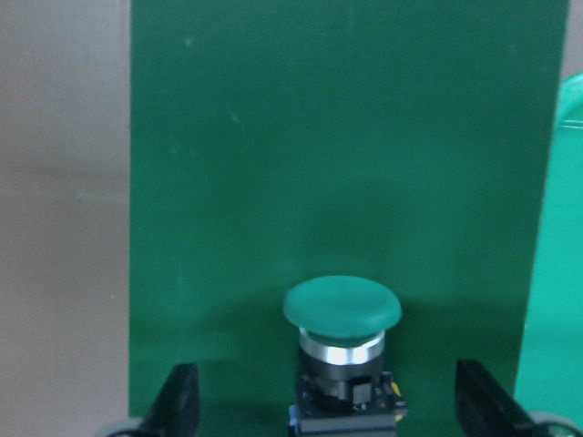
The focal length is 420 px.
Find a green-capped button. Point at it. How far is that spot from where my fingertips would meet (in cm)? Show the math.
Where the fingertips would meet: pixel (325, 373), depth: about 16.0 cm
Green-capped button: pixel (334, 307), depth: about 13.3 cm
Forward = object depth - fingertip depth = 13.3 - 16.0 = -2.7 cm
Right of the fingertips: about 0.1 cm
Down from the fingertips: about -3.1 cm
Total distance = sqrt(forward^2 + right^2 + down^2) = sqrt((-2.7)^2 + 0.1^2 + (-3.1)^2) = 4.1 cm
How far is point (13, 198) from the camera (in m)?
0.202
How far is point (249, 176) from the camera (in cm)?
13.3
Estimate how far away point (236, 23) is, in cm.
12.5
